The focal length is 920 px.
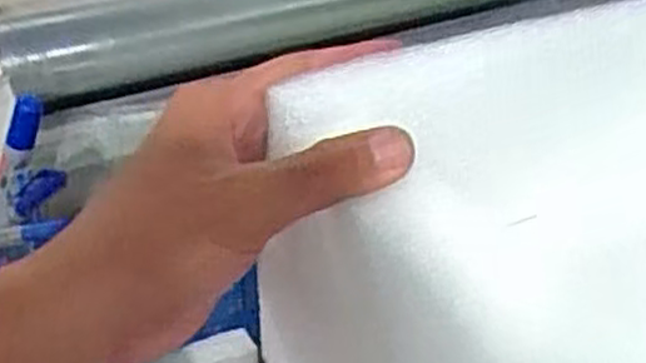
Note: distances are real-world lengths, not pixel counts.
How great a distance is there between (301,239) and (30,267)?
10.0 centimetres

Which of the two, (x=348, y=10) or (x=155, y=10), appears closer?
(x=155, y=10)

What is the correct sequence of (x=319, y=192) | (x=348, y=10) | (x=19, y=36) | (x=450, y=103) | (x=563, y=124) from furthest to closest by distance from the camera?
(x=348, y=10)
(x=19, y=36)
(x=563, y=124)
(x=450, y=103)
(x=319, y=192)

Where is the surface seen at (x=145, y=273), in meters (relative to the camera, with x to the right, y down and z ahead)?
(-0.056, 0.029, 0.297)

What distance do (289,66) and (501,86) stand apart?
90mm

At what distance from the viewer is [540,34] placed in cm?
37.7

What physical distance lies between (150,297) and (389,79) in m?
0.12

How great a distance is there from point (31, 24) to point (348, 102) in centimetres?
40.8

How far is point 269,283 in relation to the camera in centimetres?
38.6

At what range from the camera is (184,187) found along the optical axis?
0.31 meters

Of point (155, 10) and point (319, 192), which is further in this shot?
point (155, 10)

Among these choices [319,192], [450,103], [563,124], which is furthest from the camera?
[563,124]

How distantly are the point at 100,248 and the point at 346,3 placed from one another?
1.636 feet

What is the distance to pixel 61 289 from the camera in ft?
1.00

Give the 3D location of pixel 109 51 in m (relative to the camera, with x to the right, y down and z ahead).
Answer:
(-0.152, -0.093, 0.672)

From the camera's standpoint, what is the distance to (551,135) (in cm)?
39.8

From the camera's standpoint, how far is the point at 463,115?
36.2 cm

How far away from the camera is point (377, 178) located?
301 mm

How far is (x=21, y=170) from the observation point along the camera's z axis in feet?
1.80

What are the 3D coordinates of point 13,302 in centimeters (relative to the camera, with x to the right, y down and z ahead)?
(-9.9, 3.9, 30.4)

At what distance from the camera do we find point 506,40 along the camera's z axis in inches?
14.58

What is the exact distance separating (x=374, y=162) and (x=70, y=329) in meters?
0.11

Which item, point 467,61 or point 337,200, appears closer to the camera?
point 337,200
